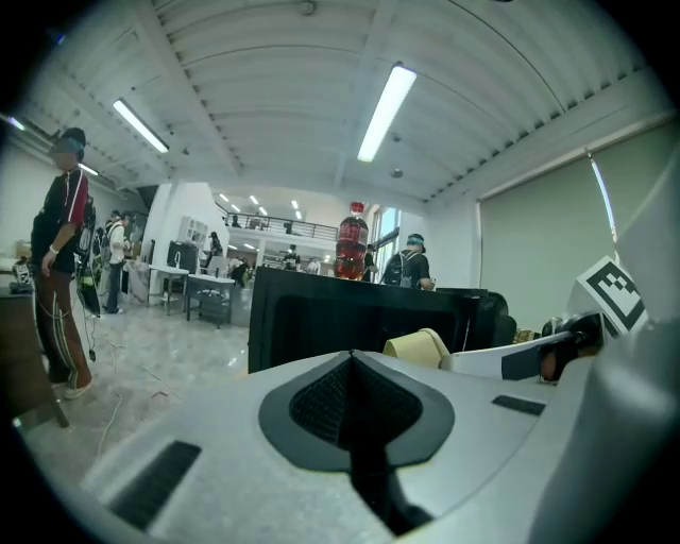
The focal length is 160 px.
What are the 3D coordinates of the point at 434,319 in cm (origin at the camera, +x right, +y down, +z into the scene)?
(17.4, 9.5, 28.1)

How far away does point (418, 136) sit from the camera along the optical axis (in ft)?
4.768

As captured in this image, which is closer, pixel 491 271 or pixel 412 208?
pixel 491 271

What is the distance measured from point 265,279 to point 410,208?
10.422 ft

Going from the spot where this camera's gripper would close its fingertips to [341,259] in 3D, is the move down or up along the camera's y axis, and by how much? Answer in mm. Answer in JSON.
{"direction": "up", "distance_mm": 73}

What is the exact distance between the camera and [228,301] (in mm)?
2285

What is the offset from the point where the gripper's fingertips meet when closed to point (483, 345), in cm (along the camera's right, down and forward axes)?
(24.7, 8.4, 11.2)

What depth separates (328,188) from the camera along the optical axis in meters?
2.571

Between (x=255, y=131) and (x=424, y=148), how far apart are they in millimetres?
2165

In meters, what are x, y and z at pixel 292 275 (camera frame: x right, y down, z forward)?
(-0.069, 0.007, 0.212)

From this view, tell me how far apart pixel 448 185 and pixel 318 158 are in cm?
213.4

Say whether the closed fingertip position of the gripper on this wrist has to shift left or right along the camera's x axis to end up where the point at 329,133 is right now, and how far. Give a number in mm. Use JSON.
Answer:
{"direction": "left", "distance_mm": 178}

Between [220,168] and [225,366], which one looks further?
[220,168]

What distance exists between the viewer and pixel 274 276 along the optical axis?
208 mm

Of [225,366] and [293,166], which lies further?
[293,166]

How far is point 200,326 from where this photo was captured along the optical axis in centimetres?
181.4

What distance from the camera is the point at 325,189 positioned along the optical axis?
256.8 cm

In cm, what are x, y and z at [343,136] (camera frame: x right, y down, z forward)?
(-0.1, -158.4, 157.7)

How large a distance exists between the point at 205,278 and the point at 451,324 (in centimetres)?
288.2

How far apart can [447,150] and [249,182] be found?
3091 mm

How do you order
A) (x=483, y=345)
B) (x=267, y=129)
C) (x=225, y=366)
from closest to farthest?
(x=483, y=345) → (x=225, y=366) → (x=267, y=129)

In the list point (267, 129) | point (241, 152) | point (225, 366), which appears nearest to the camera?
point (225, 366)

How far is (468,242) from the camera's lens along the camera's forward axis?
6.325ft

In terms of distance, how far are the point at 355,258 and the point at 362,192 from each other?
107.71 inches

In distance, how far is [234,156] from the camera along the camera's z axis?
1974 mm

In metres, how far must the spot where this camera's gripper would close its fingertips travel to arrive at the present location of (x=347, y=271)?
0.187

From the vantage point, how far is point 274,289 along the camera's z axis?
0.208 m
